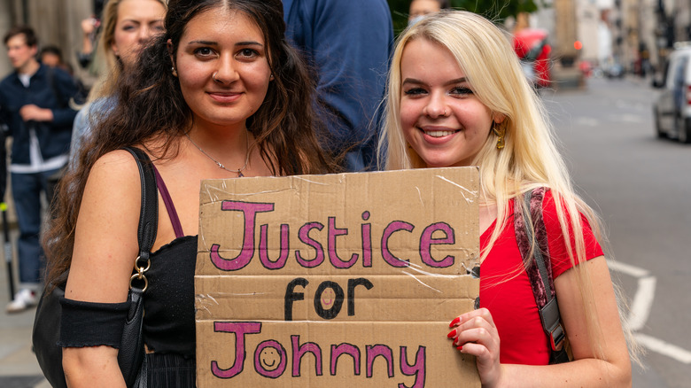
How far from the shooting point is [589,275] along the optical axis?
1860 millimetres

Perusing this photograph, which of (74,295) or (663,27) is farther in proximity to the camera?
(663,27)

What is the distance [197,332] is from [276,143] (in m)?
0.78

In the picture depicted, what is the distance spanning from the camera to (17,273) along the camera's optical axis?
798cm

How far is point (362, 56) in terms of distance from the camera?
272cm

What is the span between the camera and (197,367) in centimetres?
183

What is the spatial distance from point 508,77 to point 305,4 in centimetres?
95

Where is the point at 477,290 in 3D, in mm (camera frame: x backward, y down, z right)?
(-1708, 209, 286)

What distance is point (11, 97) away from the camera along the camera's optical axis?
265 inches

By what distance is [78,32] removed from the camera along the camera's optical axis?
1416 centimetres

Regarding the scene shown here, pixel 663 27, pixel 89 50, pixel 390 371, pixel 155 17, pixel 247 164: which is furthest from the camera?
pixel 663 27

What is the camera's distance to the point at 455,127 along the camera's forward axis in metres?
2.06

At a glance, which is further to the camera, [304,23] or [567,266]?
[304,23]

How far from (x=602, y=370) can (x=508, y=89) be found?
75cm

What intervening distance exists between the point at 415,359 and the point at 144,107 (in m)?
1.08

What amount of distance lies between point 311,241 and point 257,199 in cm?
17

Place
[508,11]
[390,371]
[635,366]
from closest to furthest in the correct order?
1. [390,371]
2. [635,366]
3. [508,11]

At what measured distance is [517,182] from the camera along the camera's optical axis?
205 cm

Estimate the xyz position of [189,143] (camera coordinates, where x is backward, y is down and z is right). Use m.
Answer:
(-2.22, -0.14, -0.44)

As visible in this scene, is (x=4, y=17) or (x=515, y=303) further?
(x=4, y=17)

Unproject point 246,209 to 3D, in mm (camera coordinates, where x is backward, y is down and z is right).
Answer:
(-1851, 37, -233)

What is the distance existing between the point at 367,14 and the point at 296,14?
0.26 meters

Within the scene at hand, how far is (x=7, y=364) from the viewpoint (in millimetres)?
4922
